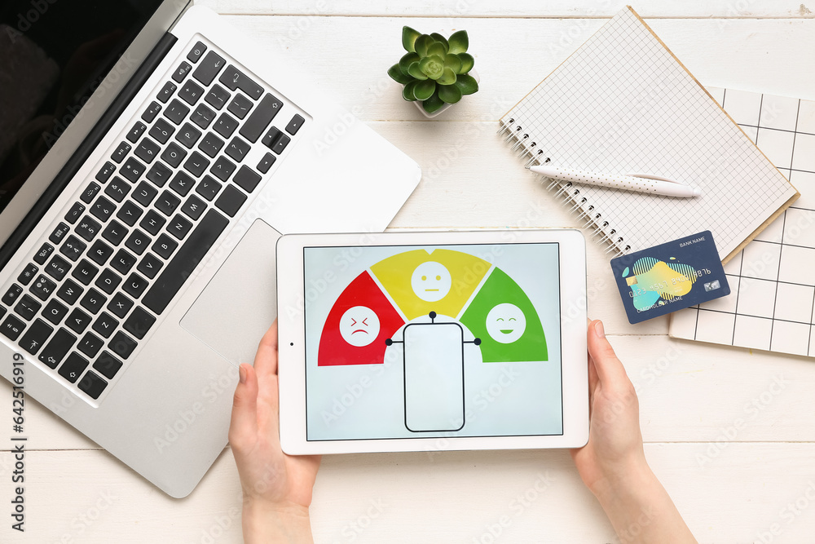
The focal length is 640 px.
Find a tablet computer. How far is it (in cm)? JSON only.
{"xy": [431, 342], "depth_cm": 50.4}
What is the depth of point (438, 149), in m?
0.536
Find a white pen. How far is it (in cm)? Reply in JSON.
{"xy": [620, 181], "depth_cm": 52.3}
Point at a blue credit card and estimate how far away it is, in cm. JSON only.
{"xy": [670, 276], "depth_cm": 52.1}
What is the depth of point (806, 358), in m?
0.542
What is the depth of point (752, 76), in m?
0.541
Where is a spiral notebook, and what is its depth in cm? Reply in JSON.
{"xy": [651, 139], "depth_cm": 53.0}
